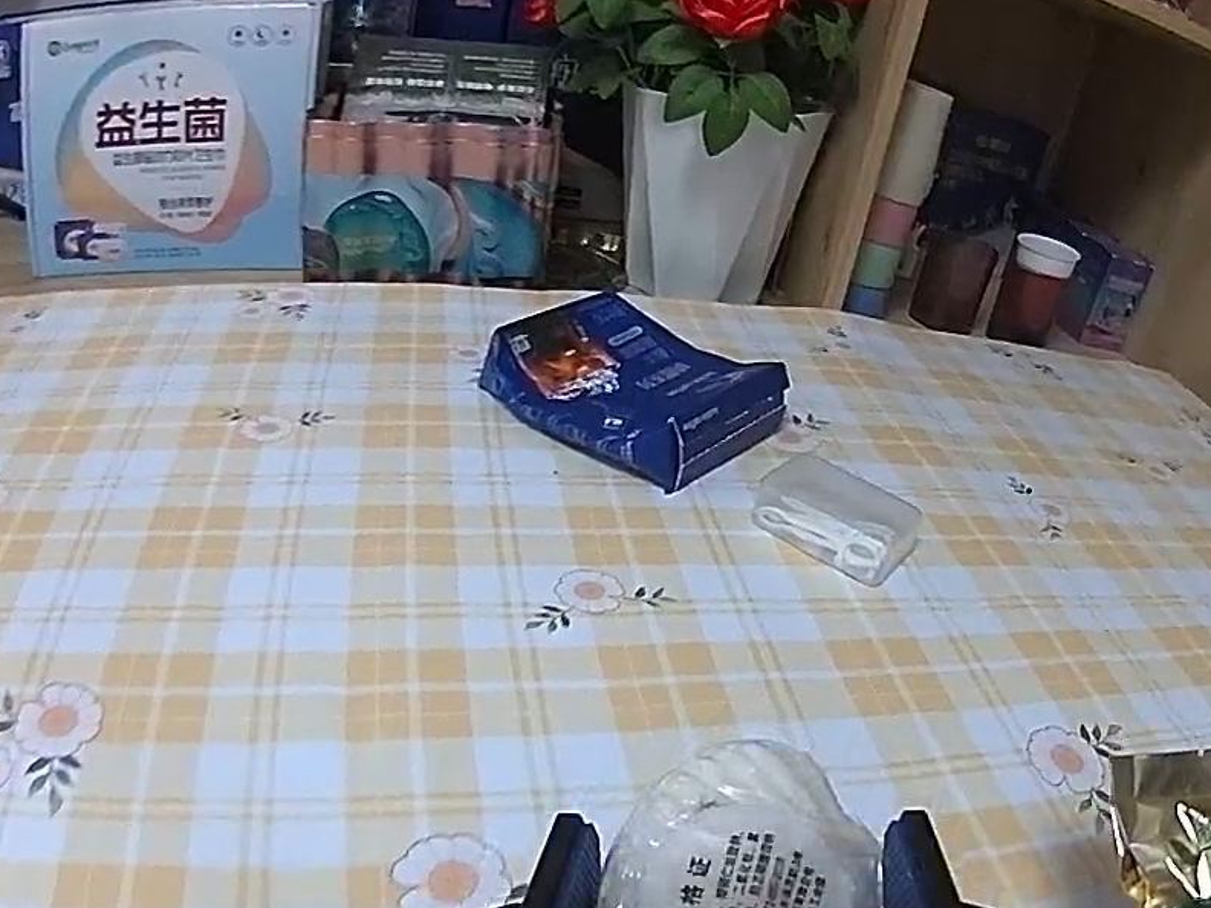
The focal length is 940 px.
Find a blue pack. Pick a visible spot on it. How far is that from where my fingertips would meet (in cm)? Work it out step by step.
Where the fingertips would meet: pixel (733, 838), depth ≈ 13.1 cm
Blue pack: pixel (592, 373), depth ≈ 55.8 cm
Ahead = object depth − fingertip depth = 55.8 − 13.1 = 42.7 cm
Right of the fingertips ≈ -8.6 cm
Down from the fingertips ≈ -16.8 cm
Distance = √(ahead² + right² + down²) = √(42.7² + (-8.6)² + (-16.8)²) = 46.7 cm
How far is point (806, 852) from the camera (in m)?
0.120
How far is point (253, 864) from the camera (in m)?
0.275
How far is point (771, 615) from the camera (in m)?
0.441
